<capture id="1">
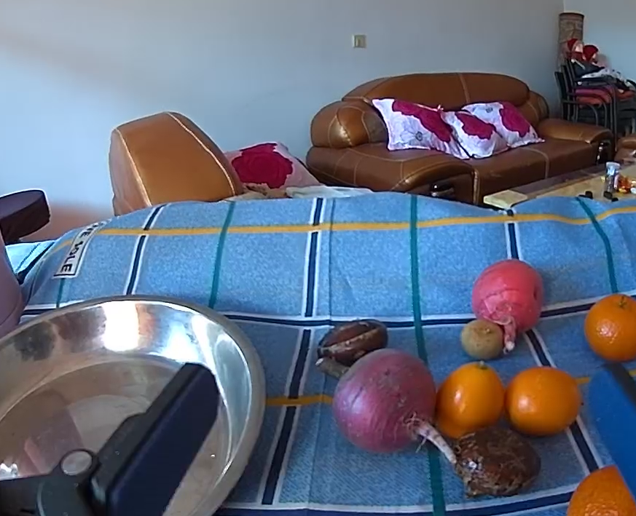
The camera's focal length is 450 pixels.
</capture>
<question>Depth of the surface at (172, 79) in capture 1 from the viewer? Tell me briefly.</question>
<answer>222.0 cm or so.</answer>
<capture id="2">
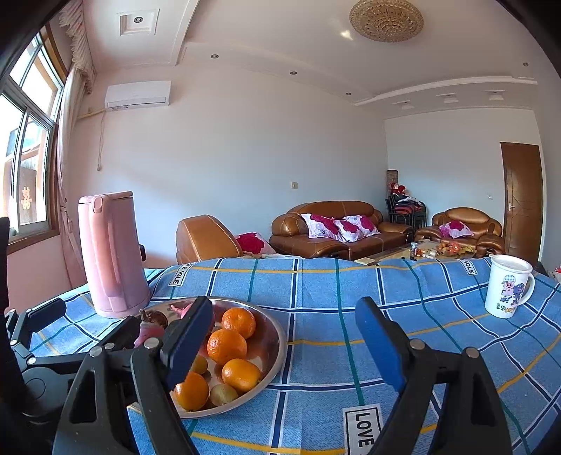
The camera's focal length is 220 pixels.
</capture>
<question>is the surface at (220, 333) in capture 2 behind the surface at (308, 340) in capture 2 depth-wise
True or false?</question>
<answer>False</answer>
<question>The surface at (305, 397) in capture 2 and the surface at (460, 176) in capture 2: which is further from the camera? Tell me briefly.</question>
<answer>The surface at (460, 176) in capture 2 is the more distant one.</answer>
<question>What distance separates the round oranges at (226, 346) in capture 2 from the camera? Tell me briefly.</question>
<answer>Maybe 21.8 cm.</answer>
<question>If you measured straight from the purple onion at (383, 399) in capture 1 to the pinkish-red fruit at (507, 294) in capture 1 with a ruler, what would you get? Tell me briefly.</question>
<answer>It's about 12.2 cm.</answer>
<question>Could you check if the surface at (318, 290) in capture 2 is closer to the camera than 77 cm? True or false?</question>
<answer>True</answer>
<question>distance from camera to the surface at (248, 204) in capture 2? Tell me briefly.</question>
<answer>About 264.4 cm.</answer>
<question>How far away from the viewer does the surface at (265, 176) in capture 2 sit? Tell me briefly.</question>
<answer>The depth is 271.8 cm.</answer>
